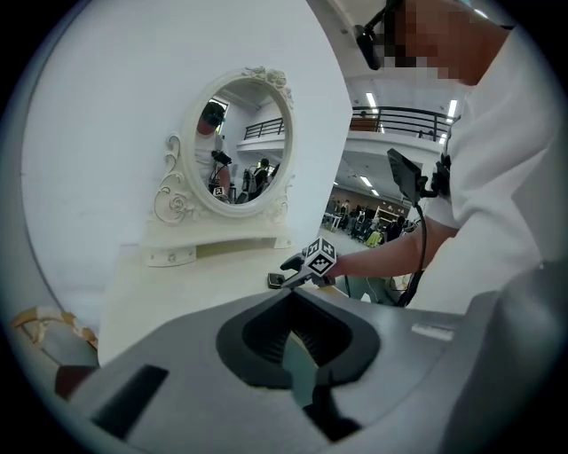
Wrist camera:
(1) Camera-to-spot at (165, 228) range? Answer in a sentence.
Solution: The spot at (165, 228) appears at a camera distance of 0.389 m.
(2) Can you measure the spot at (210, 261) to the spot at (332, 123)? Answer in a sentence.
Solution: Going straight from the spot at (210, 261) to the spot at (332, 123) covers 1.285 m.
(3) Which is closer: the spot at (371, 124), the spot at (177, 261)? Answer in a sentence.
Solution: Comparing the spot at (371, 124) with the spot at (177, 261), the nearer to the camera is the spot at (177, 261).
